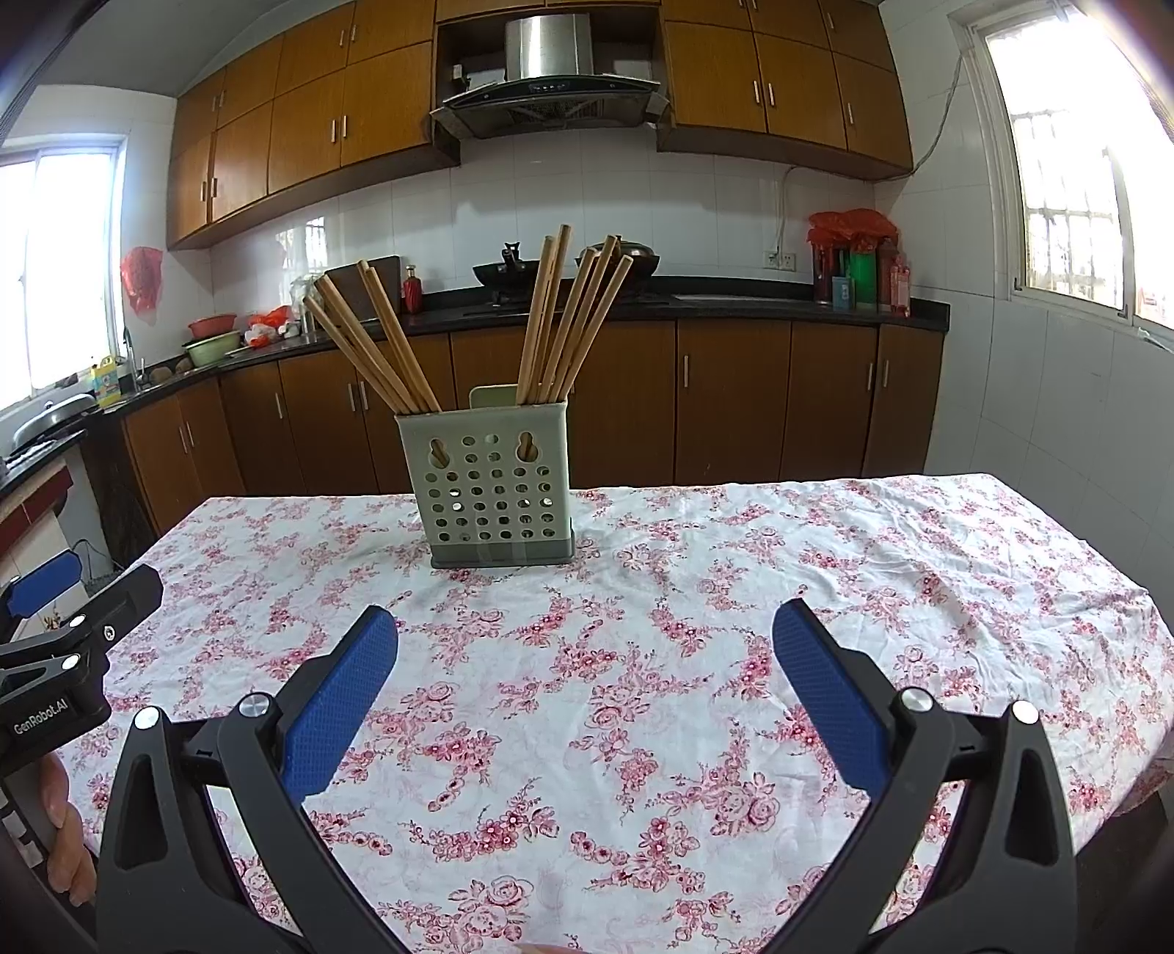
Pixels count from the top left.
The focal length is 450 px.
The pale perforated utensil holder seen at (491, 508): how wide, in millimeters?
I'd say 123 millimeters.
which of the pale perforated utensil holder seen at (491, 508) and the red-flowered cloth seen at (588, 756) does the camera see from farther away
The pale perforated utensil holder sits farther back.
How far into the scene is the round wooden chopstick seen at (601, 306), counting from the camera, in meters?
0.270 meters.
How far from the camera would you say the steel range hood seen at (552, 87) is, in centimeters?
It's roughly 112.2 centimeters from the lens.
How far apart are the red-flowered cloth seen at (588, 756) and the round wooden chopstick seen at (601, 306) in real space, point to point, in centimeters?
Close to 26.2 centimeters.
